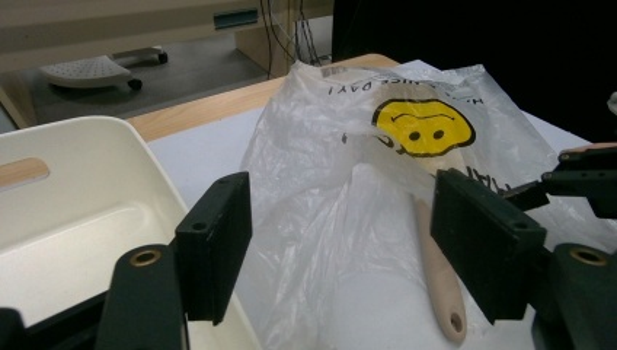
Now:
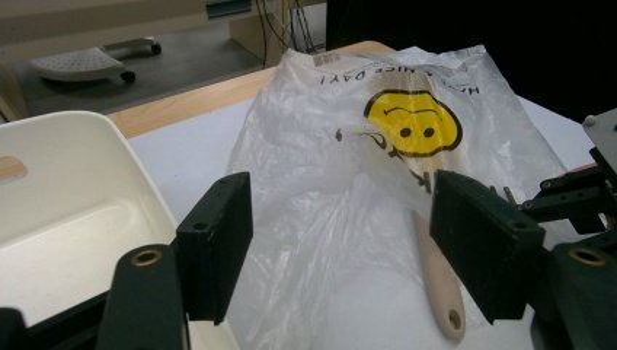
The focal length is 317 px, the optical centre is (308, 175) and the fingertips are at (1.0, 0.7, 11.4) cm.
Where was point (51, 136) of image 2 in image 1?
[73, 139]
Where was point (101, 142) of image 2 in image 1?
[120, 145]
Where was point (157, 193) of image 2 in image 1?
[177, 194]
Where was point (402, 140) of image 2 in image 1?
[411, 143]
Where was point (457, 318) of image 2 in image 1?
[459, 321]
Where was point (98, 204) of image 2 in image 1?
[113, 206]
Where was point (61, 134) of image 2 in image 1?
[83, 138]
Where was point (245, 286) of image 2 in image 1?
[255, 282]
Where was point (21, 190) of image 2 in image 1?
[42, 190]
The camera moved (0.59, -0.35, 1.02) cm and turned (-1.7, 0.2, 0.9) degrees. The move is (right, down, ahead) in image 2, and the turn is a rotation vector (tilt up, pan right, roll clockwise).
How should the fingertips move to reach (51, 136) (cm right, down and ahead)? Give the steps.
Match in image 1: (73, 139)
Lens distortion: small
With the camera's turn undone = (73, 139) rotated by (1.7, -0.2, -0.9) degrees = (70, 133)
Shift in x = 70 - 51 = 19 px
Pixels from centre = 70 - 308 = -238 px
Depth = (focal length · move right - pixels from centre · move ahead) / shift = (317 · 0.59 - (-238) · 1.02) / 19 = (187.03 - (-242.76)) / 19 = 429.79 / 19 = 22.6 cm
Right of the camera ≈ -18.6 cm
Down from the camera ≈ -2.8 cm
From the fingertips = (right, down, depth) - fingertips = (-18.6, -2.8, 22.6) - (1.0, 0.7, 11.4) = (-19.6, -3.5, 11.2) cm
Between the fingers? no
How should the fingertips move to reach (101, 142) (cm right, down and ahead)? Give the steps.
Match in image 1: (120, 145)
Lens distortion: small
With the camera's turn undone = (120, 145) rotated by (1.7, -0.2, -0.9) degrees = (117, 138)
Shift in x = 117 - 101 = 16 px
Pixels from centre = 117 - 308 = -191 px
Depth = (focal length · move right - pixels from centre · move ahead) / shift = (317 · 0.59 - (-191) · 1.02) / 16 = (187.03 - (-194.82)) / 16 = 381.85 / 16 = 23.9 cm
Right of the camera ≈ -15.8 cm
Down from the camera ≈ -2.5 cm
From the fingertips = (right, down, depth) - fingertips = (-15.8, -2.5, 23.9) - (1.0, 0.7, 11.4) = (-16.8, -3.2, 12.5) cm
Between the fingers? no
